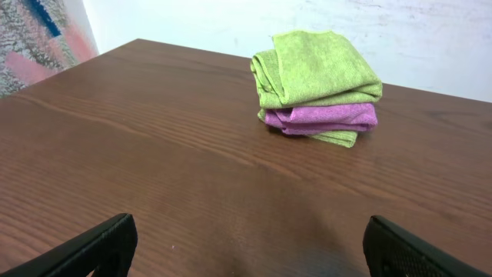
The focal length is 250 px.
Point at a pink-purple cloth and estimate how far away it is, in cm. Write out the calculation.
Location: (301, 120)
Edge pixels: (265, 122), (375, 116)
Size in the image = √((375 − 265)² + (122 − 116)²) = 110 px
Real size ≈ 14.8 cm
Depth = focal length × real size ÷ size in the image = 250 × 14.8 ÷ 110 = 33.6 cm
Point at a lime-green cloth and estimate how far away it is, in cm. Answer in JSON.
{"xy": [342, 138], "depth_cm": 36.0}
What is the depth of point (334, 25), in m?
0.548
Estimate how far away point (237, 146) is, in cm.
36.2
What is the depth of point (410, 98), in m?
0.506
